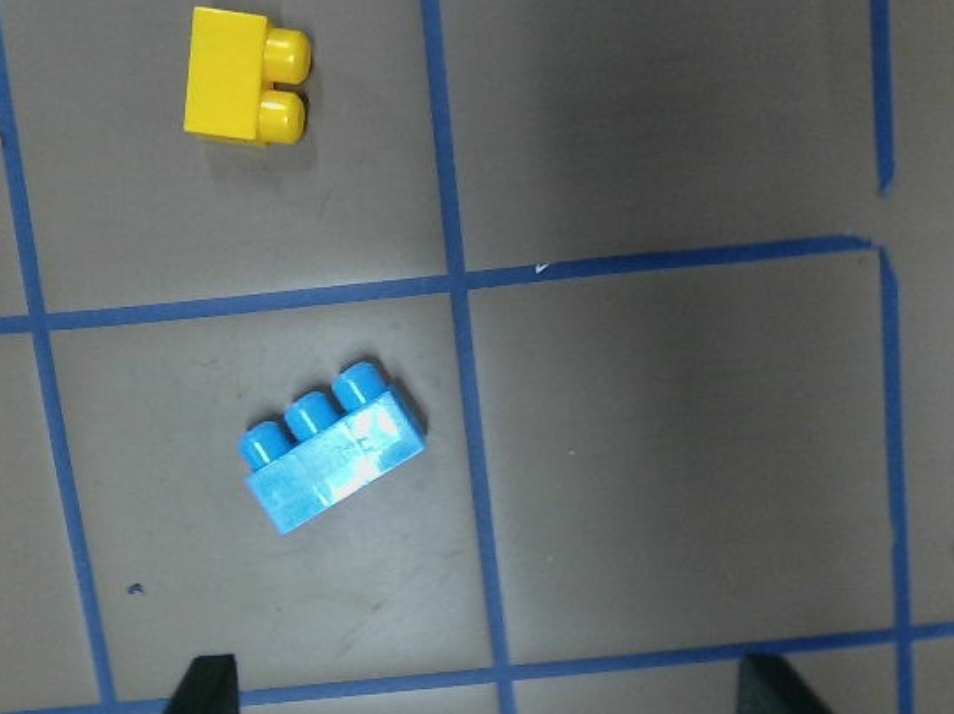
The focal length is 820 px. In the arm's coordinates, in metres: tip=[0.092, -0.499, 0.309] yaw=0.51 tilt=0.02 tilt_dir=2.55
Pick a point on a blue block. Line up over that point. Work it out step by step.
Blue block: pixel (344, 443)
Spot straight below the gripper: (461, 424)
Error right in the picture ≈ -0.064 m
Error up in the picture ≈ -0.004 m
Picture right, in the arm's axes = (cos(yaw), sin(yaw)) = (cos(0.51), sin(0.51)) = (0.873, 0.488)
Picture up, in the arm's axes = (-sin(yaw), cos(yaw)) = (-0.488, 0.873)
Move = error right × picture right + error up × picture up = -0.064 × (0.873, 0.488) + (-0.004) × (-0.488, 0.873) = (-0.054, -0.035) m
New position = tip + move = (0.092, -0.499) + (-0.054, -0.035) = (0.038, -0.534) m
Length of the move = √((-0.054)² + (-0.035)²) = 0.064 m
Lined up already (within 0.02 m)? 0.064 ≥ 0.02, so no
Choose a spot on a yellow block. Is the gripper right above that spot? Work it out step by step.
Yellow block: pixel (238, 55)
Spot straight below the gripper: (461, 424)
Error right in the picture ≈ -0.111 m
Error up in the picture ≈ 0.199 m
Picture right, in the arm's axes = (cos(yaw), sin(yaw)) = (cos(0.51), sin(0.51)) = (0.873, 0.488)
Picture up, in the arm's axes = (-sin(yaw), cos(yaw)) = (-0.488, 0.873)
Move = error right × picture right + error up × picture up = -0.111 × (0.873, 0.488) + 0.199 × (-0.488, 0.873) = (-0.194, 0.120) m
New position = tip + move = (0.092, -0.499) + (-0.194, 0.120) = (-0.102, -0.379) m
Length of the move = √((-0.194)² + 0.120²) = 0.228 m
Lined up (within 0.02 m)? 0.228 ≥ 0.02, so no
